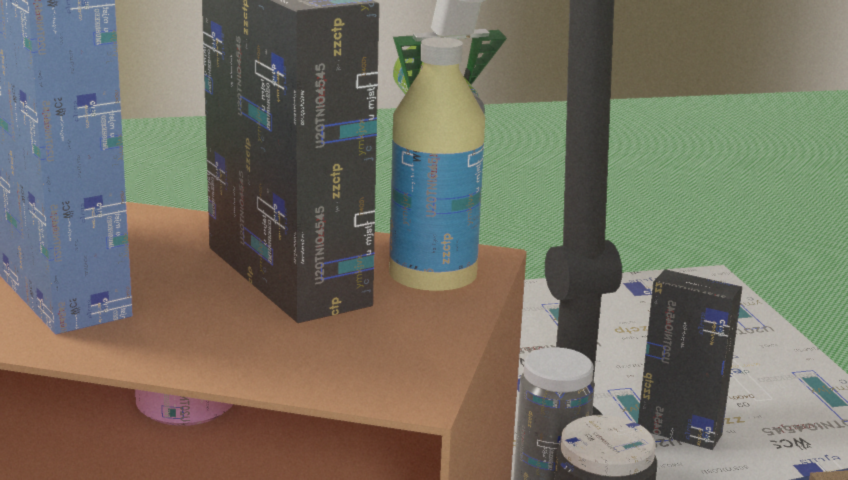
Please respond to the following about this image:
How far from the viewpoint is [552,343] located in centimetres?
154.4

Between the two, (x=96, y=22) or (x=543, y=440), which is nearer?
(x=96, y=22)

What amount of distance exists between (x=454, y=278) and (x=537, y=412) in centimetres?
25.4

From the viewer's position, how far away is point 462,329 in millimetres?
934

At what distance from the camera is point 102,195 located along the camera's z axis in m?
0.889

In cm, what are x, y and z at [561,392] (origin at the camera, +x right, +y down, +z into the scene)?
(12.4, 13.7, 118.9)

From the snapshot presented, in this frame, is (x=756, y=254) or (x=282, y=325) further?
(x=756, y=254)

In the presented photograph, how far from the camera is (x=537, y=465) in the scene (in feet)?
3.992

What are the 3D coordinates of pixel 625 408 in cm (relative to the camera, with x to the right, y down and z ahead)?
(21.4, 17.9, 140.7)

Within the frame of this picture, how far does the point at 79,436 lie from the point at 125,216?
0.233 m

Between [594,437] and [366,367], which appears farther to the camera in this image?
[594,437]

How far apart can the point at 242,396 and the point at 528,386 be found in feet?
1.393

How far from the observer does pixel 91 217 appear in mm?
890

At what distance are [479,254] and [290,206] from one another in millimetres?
208

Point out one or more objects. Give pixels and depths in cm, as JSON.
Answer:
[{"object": "jar", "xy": [605, 450], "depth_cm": 112.9}]

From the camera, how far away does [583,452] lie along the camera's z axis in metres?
1.125

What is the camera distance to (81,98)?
858 mm

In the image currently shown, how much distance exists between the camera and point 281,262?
3.074ft
